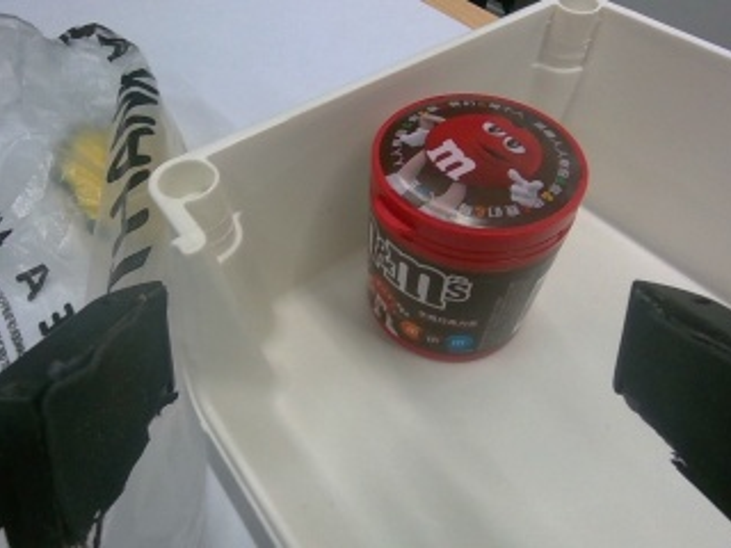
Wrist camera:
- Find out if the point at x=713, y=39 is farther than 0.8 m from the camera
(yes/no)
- Yes
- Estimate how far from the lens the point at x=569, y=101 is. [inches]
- 8.8 in
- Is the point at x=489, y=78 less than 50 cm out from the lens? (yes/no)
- Yes
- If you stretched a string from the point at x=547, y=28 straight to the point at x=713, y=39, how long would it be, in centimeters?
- 150.9 cm
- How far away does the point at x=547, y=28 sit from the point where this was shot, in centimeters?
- 20.6 cm
